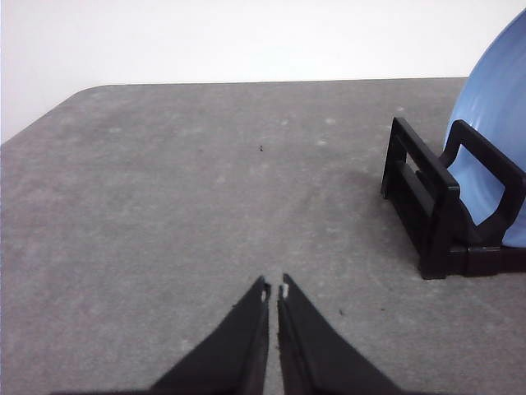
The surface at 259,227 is 0.000m above the table.
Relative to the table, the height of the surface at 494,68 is 0.109m.
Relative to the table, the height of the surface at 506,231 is 0.033m.
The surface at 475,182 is 0.035m above the table.
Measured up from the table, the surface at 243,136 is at 0.000m.
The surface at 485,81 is 0.098m above the table.
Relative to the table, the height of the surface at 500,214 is 0.043m.
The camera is 0.207m above the table.
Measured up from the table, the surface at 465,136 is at 0.070m.
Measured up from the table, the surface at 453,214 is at 0.056m.
